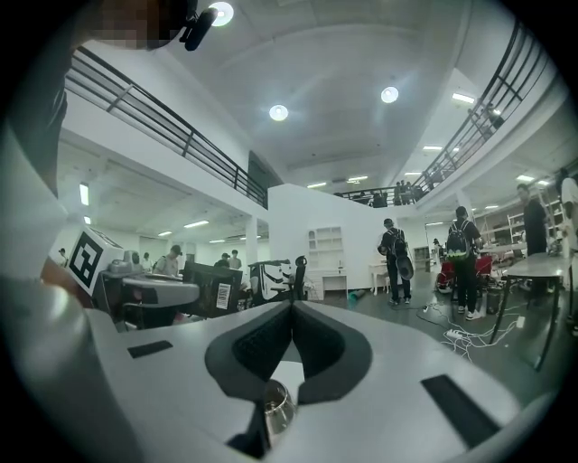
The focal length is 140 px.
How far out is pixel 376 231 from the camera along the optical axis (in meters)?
4.475

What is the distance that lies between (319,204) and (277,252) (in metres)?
2.401

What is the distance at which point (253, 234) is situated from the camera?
4703mm

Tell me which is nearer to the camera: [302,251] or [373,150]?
[302,251]

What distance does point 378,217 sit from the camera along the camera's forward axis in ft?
15.031

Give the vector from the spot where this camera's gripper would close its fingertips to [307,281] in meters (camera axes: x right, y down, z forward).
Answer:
(0.544, 1.449, 3.881)

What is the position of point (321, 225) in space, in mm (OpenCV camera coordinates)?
(1152, -238, 4806)

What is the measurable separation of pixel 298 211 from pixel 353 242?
91.42 inches

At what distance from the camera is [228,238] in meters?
8.191

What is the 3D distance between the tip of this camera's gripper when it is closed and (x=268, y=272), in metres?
3.948

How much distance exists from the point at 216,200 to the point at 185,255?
6871 millimetres

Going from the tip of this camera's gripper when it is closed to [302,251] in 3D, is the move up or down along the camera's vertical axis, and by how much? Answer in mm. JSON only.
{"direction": "down", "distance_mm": 649}

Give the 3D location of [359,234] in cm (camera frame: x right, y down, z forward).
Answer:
(247.0, 8.5, 449.9)

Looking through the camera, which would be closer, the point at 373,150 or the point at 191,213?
the point at 191,213

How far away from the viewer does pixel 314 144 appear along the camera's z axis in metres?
6.432

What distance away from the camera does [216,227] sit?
624.7 cm

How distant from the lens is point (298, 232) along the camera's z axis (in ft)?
16.463

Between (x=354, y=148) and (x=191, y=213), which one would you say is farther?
(x=354, y=148)

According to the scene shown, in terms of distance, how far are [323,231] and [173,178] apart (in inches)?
177.87

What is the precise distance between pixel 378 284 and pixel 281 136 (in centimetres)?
737.3

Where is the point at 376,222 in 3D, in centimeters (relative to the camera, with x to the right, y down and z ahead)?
(318.4, -34.6, 454.2)

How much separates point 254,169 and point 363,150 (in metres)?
6.494

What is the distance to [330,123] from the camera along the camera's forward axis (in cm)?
526.5

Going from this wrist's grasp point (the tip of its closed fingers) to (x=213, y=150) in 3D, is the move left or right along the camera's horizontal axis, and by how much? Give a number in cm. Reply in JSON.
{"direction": "left", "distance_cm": 235.6}

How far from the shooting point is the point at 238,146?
4.761 metres
